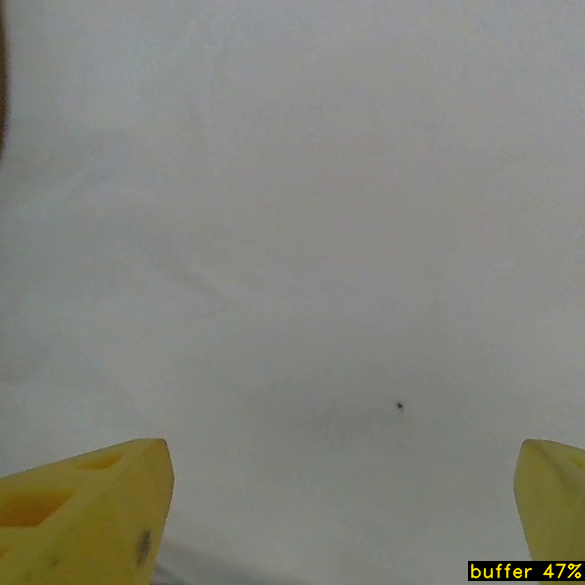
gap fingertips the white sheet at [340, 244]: 57 millimeters.
